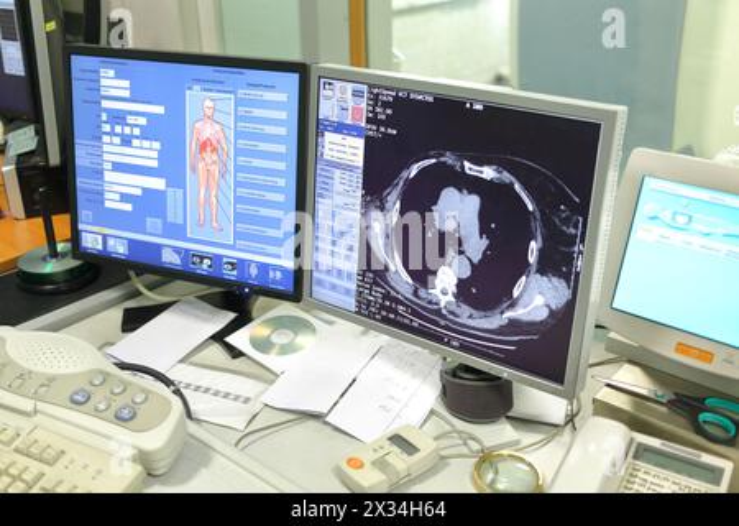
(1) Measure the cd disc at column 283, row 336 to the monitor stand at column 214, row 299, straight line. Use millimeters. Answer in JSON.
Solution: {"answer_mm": 181}
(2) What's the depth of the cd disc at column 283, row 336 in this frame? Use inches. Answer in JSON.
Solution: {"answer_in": 74.4}
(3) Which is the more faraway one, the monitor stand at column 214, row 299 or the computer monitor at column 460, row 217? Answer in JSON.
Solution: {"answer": "monitor stand"}
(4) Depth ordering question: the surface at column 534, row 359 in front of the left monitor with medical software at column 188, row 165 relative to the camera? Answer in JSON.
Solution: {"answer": true}
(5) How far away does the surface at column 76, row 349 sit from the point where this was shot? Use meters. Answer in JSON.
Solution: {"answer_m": 1.693}
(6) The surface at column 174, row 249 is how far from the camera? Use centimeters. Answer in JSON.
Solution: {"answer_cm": 190.5}
